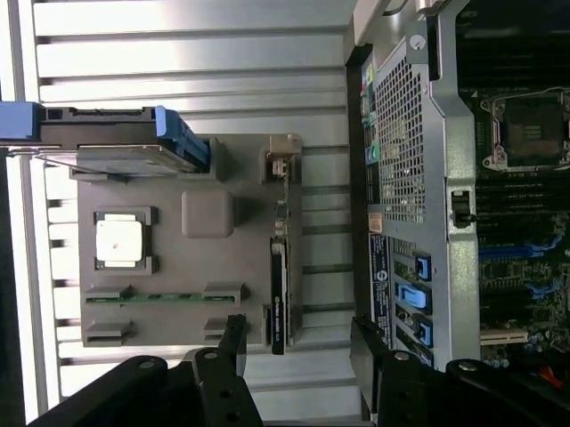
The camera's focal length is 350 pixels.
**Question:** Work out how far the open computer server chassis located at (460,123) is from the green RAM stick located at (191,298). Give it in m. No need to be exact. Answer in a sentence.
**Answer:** My estimate is 0.26 metres.

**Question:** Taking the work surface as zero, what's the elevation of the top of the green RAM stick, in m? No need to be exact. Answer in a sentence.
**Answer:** It reaches 0.03 metres.

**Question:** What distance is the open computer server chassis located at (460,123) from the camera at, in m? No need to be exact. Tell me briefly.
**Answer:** About 0.18 metres from the camera.

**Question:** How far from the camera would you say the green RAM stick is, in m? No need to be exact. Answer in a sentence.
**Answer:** That's 0.33 metres.

